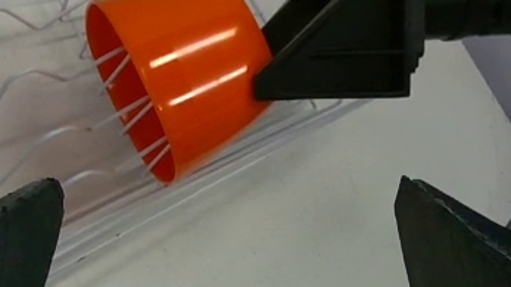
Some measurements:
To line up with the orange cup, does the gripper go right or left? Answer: left
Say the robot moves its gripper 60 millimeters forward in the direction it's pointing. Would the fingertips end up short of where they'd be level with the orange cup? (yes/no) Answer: yes
